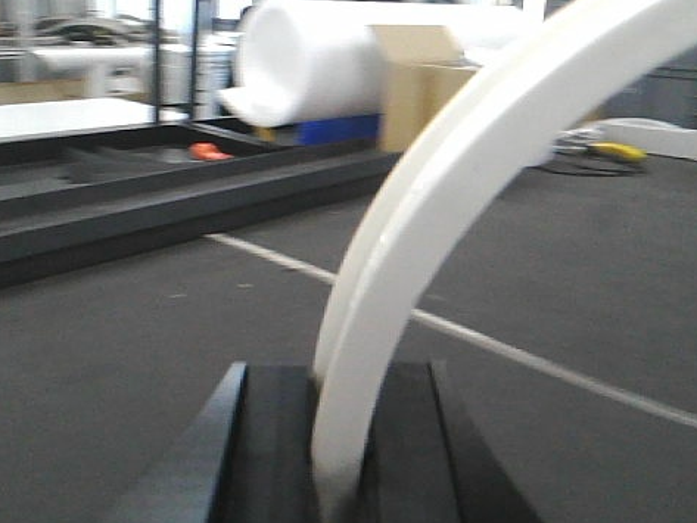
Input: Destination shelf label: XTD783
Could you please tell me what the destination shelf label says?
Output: XTD783
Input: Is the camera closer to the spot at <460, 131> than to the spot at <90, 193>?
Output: yes
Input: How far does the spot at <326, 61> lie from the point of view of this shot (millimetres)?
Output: 1952mm
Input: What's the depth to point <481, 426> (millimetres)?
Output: 779mm
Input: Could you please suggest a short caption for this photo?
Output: Curved white object above a dark workshop floor
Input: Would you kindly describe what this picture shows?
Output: A curved white object rises in front of the camera over a dark floor with a pale line across it, with a large white roll, cardboard and other items in the background.
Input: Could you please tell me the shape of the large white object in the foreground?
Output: It is long and curved, like an arc.
